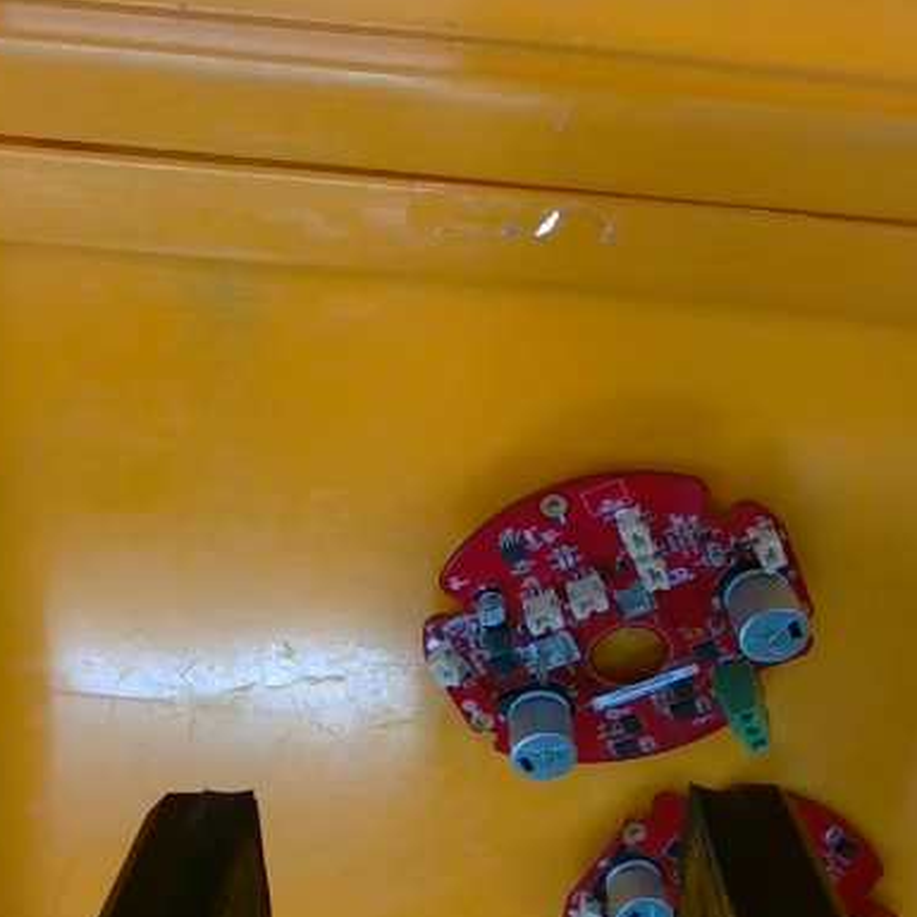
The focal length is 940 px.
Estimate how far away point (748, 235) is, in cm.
14.1
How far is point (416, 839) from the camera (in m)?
0.262
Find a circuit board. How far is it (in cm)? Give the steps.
Position in the image: (548, 586)
Edges: (428, 663), (798, 570)
Size in pixels = √((798 − 428)² + (663 − 570)²) = 382 px
Real size ≈ 9.1 cm
Distance = focal length × real size ÷ size in pixels = 940 × 9.1 ÷ 382 = 22.4 cm
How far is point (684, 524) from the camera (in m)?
0.214
